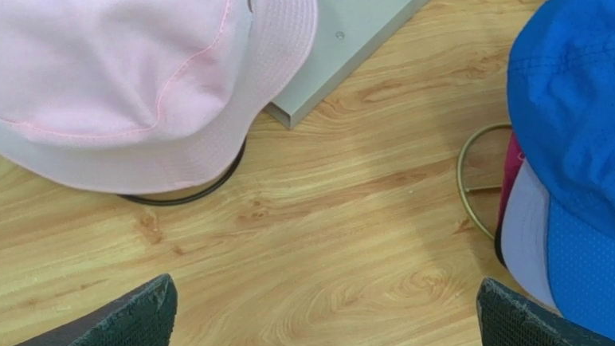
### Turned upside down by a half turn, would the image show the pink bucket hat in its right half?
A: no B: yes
B

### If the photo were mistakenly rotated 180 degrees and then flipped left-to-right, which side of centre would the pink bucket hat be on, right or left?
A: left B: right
A

